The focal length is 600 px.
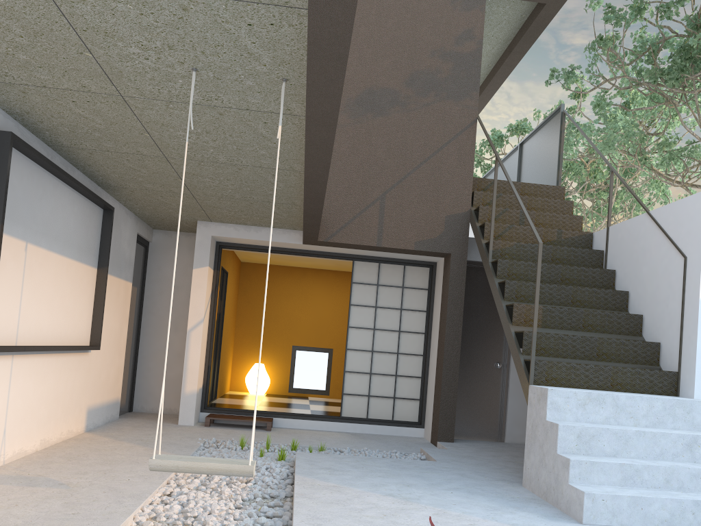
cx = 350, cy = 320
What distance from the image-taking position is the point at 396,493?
382 centimetres

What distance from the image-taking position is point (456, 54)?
6.49 metres

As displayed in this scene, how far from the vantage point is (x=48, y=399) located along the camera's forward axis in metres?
4.60

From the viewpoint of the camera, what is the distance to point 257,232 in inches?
258

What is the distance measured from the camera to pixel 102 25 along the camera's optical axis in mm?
2489

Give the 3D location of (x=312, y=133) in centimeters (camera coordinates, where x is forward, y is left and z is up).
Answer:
(313, 20, 97)

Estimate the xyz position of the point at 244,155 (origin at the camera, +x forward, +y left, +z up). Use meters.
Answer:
(4.08, 0.71, 1.11)

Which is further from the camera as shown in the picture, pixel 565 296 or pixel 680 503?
pixel 565 296

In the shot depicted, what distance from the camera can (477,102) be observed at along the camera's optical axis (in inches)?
255

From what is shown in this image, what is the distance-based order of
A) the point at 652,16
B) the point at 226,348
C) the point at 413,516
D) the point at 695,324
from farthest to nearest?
1. the point at 226,348
2. the point at 652,16
3. the point at 695,324
4. the point at 413,516

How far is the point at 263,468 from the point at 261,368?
4930 millimetres

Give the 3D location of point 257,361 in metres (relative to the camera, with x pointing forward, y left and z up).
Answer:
(9.62, 1.49, -0.67)

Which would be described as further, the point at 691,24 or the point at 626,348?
the point at 691,24

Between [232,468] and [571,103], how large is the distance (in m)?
18.7

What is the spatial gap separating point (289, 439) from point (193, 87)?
3937mm

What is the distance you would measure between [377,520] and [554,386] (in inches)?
75.6

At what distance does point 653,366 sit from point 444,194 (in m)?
2.75

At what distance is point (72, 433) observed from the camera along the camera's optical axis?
5179 millimetres

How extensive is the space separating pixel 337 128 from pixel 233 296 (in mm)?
3549

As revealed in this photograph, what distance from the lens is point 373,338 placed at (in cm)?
706

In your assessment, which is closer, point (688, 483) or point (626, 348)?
point (688, 483)

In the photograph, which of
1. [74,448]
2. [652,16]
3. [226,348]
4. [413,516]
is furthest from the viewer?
[226,348]

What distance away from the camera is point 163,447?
5037 millimetres
